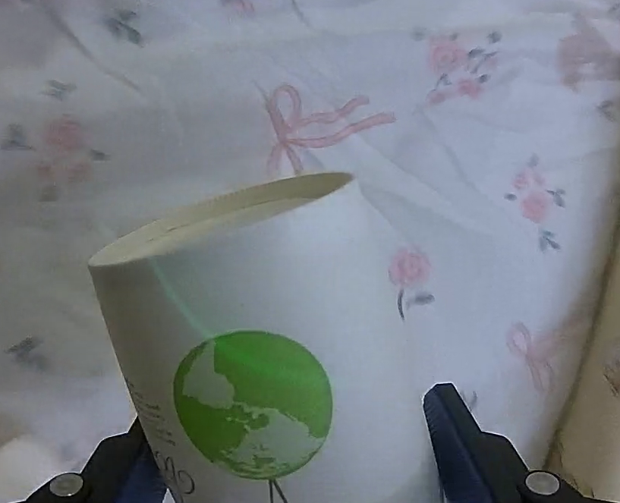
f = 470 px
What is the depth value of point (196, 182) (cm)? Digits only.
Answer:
19
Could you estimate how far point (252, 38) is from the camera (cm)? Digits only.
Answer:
19
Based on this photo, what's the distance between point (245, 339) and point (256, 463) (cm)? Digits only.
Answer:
2
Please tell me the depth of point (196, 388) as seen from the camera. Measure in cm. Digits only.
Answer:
7
